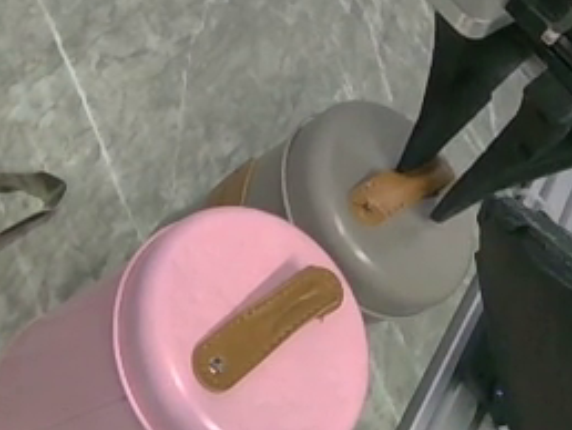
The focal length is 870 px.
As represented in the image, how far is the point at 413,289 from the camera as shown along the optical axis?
39.8 centimetres

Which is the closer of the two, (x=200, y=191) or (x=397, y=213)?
(x=397, y=213)

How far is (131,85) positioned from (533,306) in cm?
45.5

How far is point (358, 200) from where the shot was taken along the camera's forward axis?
0.390 metres

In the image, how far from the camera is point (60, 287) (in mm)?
472

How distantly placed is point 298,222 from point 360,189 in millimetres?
32

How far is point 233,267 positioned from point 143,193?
19.7cm

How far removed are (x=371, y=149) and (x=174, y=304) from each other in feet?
0.449

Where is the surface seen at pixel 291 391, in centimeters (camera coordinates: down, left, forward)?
(6.5, -0.2, 33.5)

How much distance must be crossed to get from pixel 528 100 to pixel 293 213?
0.117 metres

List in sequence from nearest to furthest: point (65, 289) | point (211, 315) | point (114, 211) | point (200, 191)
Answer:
point (211, 315)
point (65, 289)
point (114, 211)
point (200, 191)

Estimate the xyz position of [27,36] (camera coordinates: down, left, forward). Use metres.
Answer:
(-0.107, 0.156, 0.510)

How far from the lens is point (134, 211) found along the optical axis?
20.29 inches

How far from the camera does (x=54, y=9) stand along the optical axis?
20.76 inches

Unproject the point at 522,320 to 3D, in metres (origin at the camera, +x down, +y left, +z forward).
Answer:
(0.015, -0.034, 0.127)

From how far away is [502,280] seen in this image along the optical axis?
0.451 feet

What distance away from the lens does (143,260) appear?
33.2 cm

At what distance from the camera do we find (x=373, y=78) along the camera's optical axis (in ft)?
2.291

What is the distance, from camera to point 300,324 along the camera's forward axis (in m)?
0.338

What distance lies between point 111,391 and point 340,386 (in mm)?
88

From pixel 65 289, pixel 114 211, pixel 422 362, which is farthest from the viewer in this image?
pixel 422 362

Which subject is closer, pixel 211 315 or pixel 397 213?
pixel 211 315
